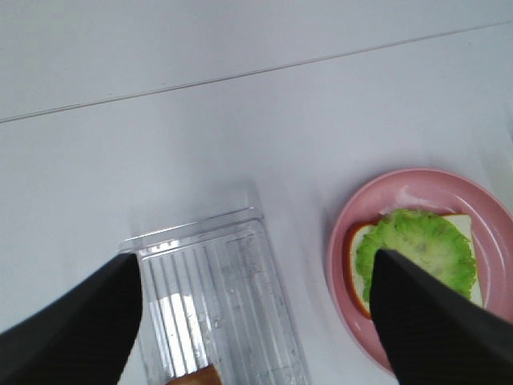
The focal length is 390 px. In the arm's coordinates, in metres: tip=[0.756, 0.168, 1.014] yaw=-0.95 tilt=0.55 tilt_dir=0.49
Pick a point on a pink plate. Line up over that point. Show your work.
Pink plate: pixel (438, 192)
Where the gripper would land: (226, 257)
Offset right in the picture ≈ 0.223 m
Offset up in the picture ≈ 0.071 m
Picture right, in the arm's axes = (cos(yaw), sin(yaw)) = (cos(-0.95), sin(-0.95)) = (0.582, -0.813)
Picture up, in the arm's axes = (-sin(yaw), cos(yaw)) = (0.813, 0.582)
Move = offset right × picture right + offset up × picture up = 0.223 × (0.582, -0.813) + 0.071 × (0.813, 0.582) = (0.188, -0.140) m
New position = tip + move = (0.756, 0.168) + (0.188, -0.140) = (0.944, 0.028) m
Distance to move = √(0.188² + (-0.140)²) = 0.234 m
Lined up already (within 0.02 m)? 0.234 ≥ 0.02, so no
